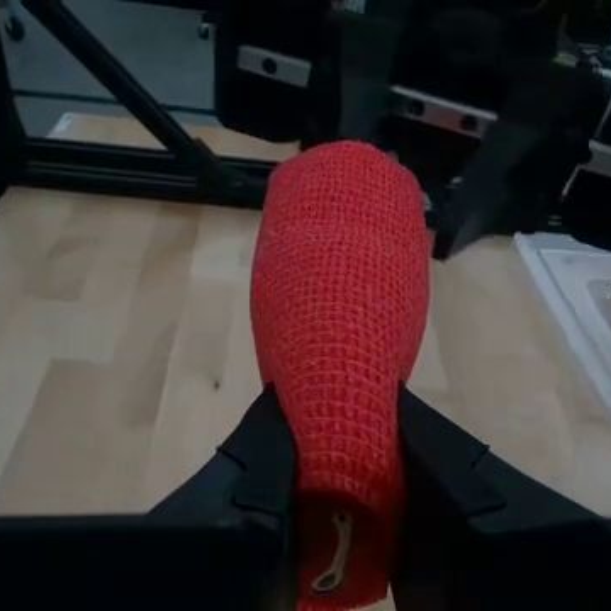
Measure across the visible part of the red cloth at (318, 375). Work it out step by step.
Actual span ≈ 2.7 cm
Edge pixels: (262, 375), (408, 375)
Span in pixels = 408 - 262 = 146 px
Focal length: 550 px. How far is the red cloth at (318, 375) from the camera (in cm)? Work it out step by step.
Depth = focal length * actual span / span in pixels = 550 * 2.7 / 146 = 10.2 cm
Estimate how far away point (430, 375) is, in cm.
43.8
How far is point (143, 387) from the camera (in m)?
0.399
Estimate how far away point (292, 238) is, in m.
0.118
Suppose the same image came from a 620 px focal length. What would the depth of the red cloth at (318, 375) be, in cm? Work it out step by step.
Depth = focal length * actual span / span in pixels = 620 * 2.7 / 146 = 11.5 cm
